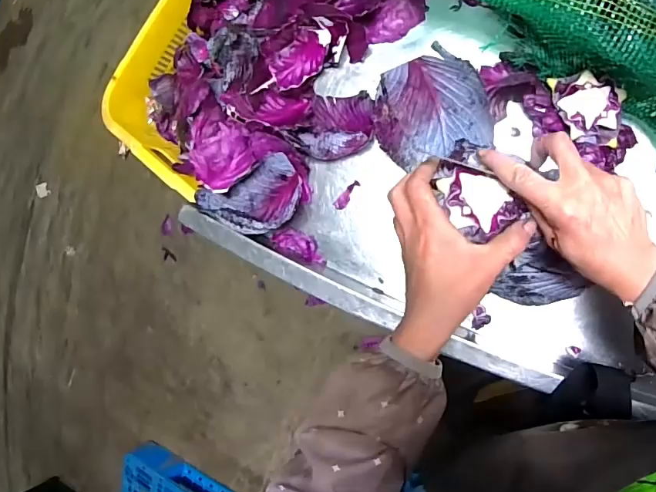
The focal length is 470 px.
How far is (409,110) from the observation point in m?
0.45

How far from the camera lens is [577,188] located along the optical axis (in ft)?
0.96

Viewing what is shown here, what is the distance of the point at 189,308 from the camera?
1.46 meters

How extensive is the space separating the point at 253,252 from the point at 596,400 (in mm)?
356

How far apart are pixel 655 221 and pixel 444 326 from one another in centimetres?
25.7

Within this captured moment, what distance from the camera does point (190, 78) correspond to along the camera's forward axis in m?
0.91

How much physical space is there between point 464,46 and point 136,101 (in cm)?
73.3

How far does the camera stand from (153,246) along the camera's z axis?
1.51 metres

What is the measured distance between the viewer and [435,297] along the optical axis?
0.33 meters

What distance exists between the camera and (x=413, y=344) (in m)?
0.33

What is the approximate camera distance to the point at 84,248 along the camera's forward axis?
5.204 feet

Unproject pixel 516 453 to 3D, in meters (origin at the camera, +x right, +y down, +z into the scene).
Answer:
(0.120, 0.146, 0.283)

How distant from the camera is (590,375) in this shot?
367 mm

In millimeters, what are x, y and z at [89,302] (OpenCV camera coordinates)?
(-878, 229, 1570)

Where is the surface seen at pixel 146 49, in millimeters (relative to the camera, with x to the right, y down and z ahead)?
(-380, -370, 841)
